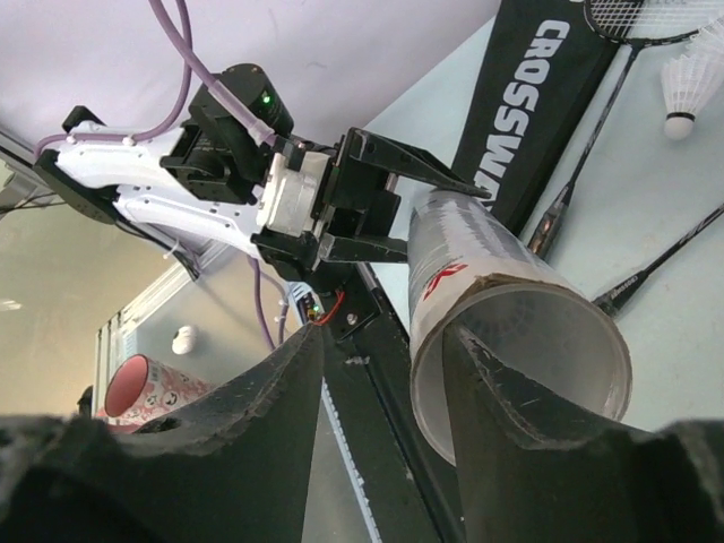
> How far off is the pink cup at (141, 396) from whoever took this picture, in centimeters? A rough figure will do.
63 cm
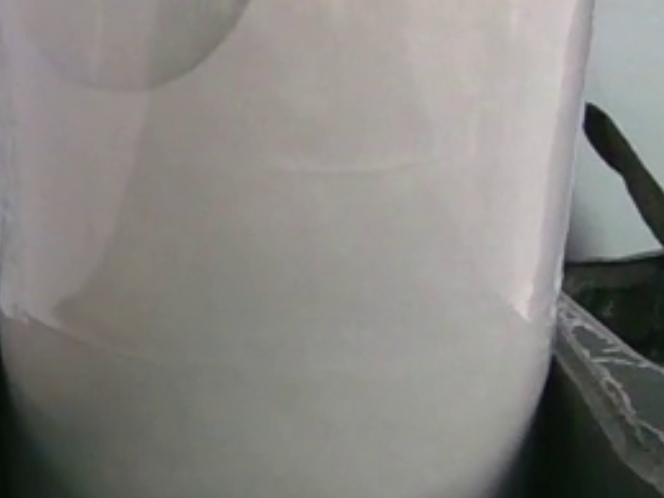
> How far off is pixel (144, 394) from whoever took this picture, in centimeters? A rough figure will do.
9 cm
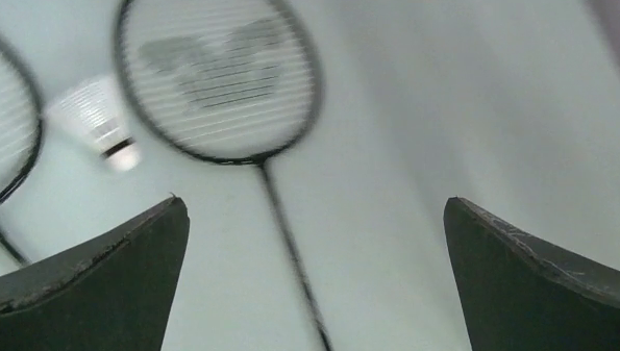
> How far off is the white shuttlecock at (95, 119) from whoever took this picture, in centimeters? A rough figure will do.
40 cm
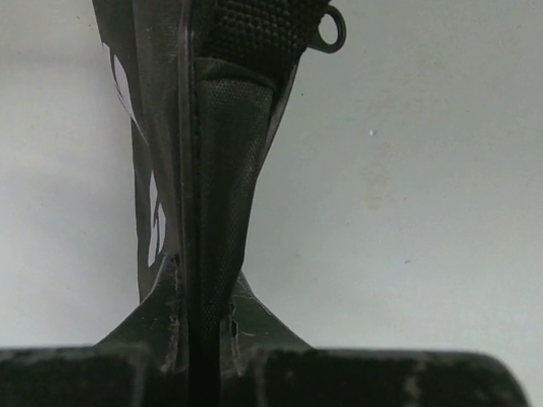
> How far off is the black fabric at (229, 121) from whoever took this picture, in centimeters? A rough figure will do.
9 cm
